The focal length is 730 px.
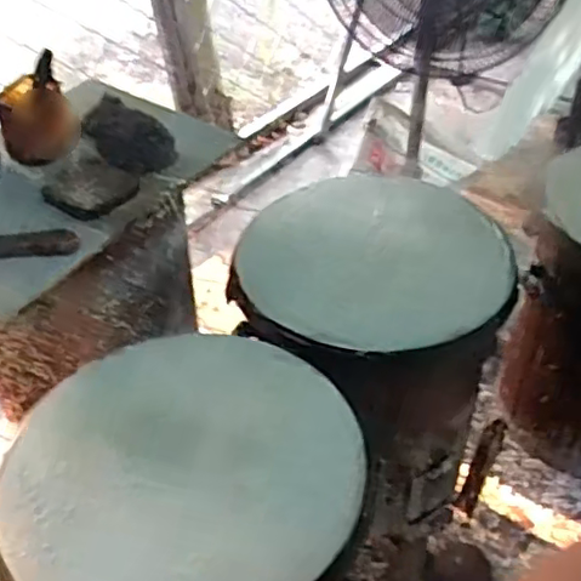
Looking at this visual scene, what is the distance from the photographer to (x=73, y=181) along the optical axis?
1.078m

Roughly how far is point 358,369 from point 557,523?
99.9 centimetres

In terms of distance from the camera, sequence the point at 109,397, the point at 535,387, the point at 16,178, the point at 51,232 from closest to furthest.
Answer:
the point at 109,397 → the point at 51,232 → the point at 16,178 → the point at 535,387

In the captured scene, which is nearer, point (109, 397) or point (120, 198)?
point (109, 397)

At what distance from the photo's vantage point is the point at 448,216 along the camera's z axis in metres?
1.122

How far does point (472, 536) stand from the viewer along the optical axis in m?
1.662

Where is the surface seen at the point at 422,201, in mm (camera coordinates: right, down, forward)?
(205, -137, 1147)

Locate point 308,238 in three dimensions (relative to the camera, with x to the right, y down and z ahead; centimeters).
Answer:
(2.7, -7.7, 109.7)

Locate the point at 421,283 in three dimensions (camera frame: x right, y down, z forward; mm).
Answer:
(184, -10, 1030)

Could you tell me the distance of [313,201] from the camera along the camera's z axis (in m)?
1.177

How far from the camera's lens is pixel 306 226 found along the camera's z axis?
3.683 feet

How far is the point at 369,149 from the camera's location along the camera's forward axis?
1.718 m

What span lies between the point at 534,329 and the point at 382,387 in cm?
47.1

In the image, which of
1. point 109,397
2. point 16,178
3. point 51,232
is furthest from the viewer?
point 16,178

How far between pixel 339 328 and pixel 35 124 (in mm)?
535

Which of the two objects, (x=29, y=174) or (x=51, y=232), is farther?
(x=29, y=174)

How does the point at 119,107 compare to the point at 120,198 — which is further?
the point at 119,107

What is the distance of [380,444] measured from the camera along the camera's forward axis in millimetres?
1129

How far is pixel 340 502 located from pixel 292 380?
0.180m

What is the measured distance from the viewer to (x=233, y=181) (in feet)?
9.315

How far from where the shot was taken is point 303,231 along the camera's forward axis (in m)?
1.113

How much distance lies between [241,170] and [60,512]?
7.411 feet

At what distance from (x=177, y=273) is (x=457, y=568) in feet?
3.174
